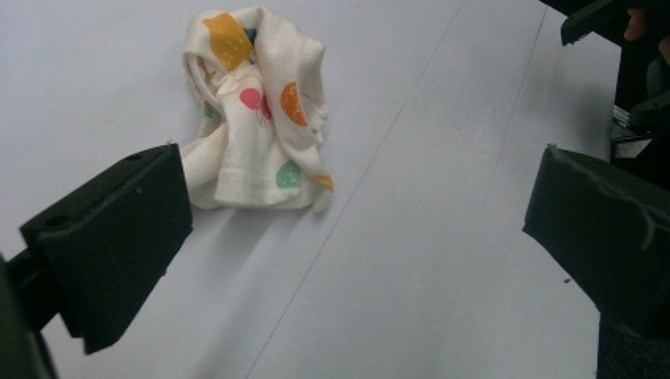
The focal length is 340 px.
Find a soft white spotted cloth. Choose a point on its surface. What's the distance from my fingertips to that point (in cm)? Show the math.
Where the fingertips would meet: at (350, 174), depth ≈ 10.8 cm
Soft white spotted cloth: at (252, 59), depth ≈ 20.1 cm
Ahead = object depth − fingertip depth = 20.1 − 10.8 = 9.3 cm
Right of the fingertips ≈ -5.4 cm
Down from the fingertips ≈ -7.2 cm
Distance = √(ahead² + right² + down²) = √(9.3² + (-5.4)² + (-7.2)²) = 12.9 cm
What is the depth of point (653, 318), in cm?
6.0
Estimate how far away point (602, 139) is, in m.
0.339
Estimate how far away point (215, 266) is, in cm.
19.3
